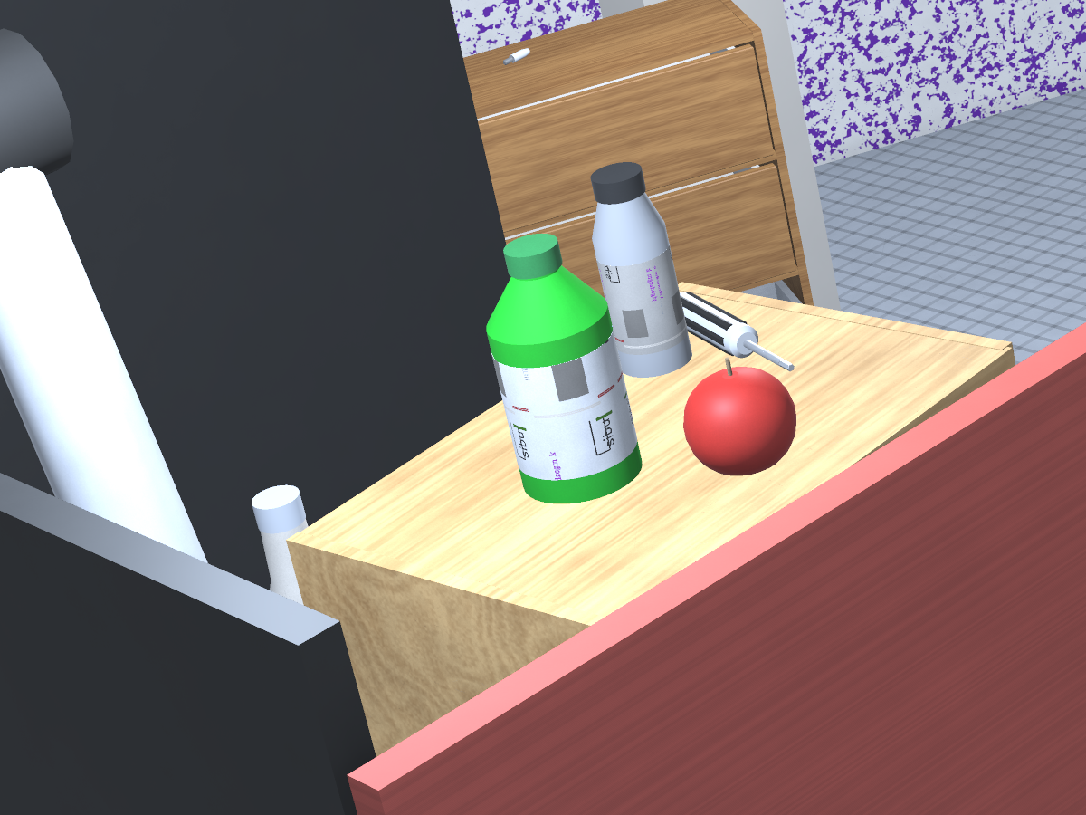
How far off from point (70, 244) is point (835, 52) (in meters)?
3.056

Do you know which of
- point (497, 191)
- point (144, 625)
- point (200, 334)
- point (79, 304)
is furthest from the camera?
point (497, 191)

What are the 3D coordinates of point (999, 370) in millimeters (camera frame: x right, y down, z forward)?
(257, -21, 1928)

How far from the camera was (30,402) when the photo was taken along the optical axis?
6.012ft

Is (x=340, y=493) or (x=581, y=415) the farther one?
(x=340, y=493)

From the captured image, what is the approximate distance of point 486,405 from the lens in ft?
8.672

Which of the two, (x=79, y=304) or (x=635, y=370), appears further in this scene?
(x=635, y=370)

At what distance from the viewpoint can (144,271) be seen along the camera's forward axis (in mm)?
2415

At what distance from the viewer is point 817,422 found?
1899 mm

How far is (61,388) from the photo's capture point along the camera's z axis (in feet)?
5.988

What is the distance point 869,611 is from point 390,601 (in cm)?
48.8

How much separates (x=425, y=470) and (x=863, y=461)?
1.824 feet

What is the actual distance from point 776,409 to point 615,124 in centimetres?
162.3

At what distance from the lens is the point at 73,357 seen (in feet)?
5.986

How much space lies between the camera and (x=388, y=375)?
2575 mm

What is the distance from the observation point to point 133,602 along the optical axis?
4.495ft

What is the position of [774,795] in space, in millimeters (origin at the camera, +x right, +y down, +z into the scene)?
(95, 160, 1412)
